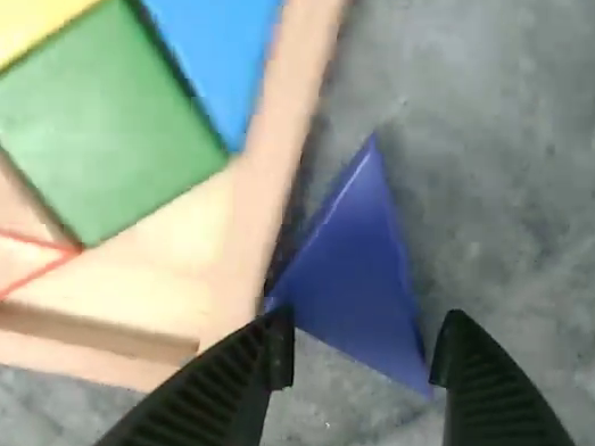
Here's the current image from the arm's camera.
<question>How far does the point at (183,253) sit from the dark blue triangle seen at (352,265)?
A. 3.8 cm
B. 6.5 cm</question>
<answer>A</answer>
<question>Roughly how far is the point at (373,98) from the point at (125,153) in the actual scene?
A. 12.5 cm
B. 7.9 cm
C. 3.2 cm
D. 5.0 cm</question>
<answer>D</answer>
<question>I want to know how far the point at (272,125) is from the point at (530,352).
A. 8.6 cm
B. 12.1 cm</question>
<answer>A</answer>
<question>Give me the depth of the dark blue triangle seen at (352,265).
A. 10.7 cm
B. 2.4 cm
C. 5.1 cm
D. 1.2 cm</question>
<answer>A</answer>
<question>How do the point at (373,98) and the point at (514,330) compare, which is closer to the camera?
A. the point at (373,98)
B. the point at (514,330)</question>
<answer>A</answer>
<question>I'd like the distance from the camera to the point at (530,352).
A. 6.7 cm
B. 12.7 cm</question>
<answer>B</answer>
